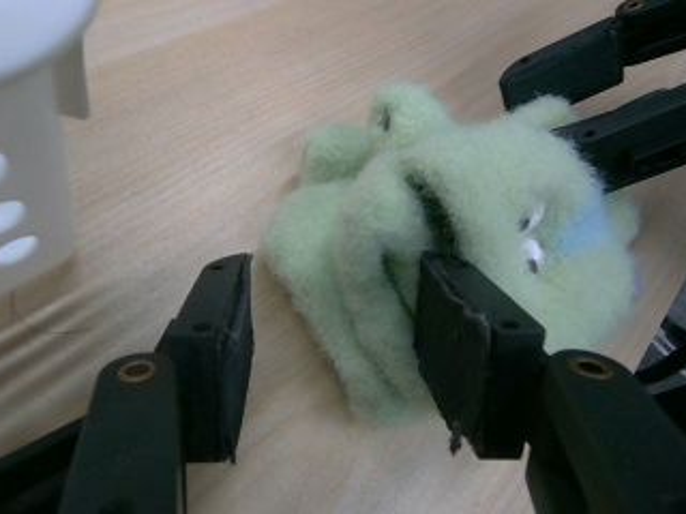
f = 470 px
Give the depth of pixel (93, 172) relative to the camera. Approximately 12.2 centimetres.
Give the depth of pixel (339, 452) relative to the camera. Approximately 12.0 centimetres.
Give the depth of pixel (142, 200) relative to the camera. Approximately 12.5 centimetres.
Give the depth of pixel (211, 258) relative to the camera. Approximately 12.7 centimetres.
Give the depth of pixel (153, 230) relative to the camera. Approximately 12.3 centimetres.
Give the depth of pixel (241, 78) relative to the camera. Approximately 15.6 centimetres.
